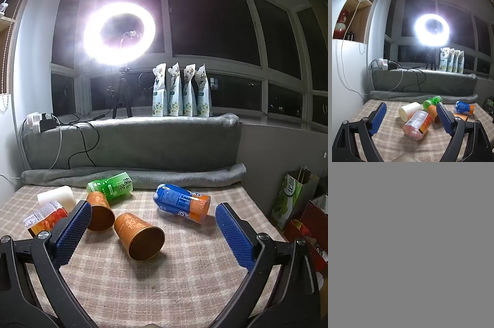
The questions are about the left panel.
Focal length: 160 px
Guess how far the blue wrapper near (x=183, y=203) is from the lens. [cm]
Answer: 32.2 cm
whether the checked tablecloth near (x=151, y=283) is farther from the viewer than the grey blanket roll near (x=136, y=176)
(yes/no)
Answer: no
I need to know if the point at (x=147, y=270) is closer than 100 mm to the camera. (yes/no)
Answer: no
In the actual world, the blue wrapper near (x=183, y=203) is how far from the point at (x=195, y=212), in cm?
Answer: 3.3 cm
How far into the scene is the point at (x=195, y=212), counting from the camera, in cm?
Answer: 30.4 cm
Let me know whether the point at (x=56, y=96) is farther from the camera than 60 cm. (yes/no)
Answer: yes
